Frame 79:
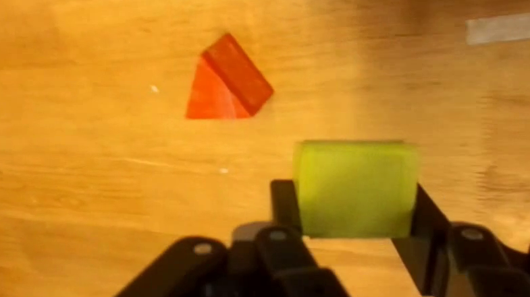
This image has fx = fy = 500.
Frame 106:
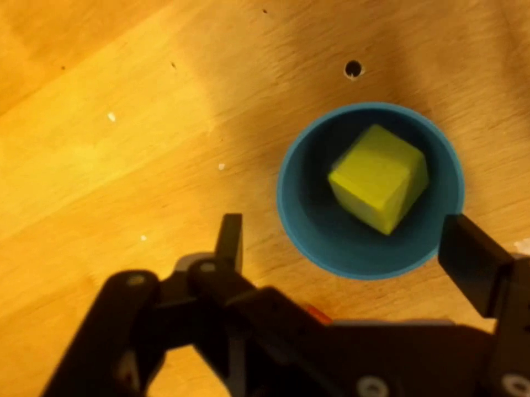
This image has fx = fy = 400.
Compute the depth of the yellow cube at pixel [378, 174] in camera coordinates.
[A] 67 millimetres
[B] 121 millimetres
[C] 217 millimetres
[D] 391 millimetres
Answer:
[C] 217 millimetres
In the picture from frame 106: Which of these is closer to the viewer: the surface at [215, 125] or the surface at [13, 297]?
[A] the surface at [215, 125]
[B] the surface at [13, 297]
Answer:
[A] the surface at [215, 125]
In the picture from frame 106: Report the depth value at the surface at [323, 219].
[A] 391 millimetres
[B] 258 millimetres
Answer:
[B] 258 millimetres
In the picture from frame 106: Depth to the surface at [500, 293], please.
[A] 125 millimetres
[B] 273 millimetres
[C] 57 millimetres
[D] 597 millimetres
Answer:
[A] 125 millimetres
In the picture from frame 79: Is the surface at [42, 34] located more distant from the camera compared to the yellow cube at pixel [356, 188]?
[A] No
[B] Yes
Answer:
[B] Yes
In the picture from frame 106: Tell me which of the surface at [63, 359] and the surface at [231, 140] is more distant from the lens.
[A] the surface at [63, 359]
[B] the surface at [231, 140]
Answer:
[B] the surface at [231, 140]
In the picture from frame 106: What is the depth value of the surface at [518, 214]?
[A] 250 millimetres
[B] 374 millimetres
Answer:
[A] 250 millimetres
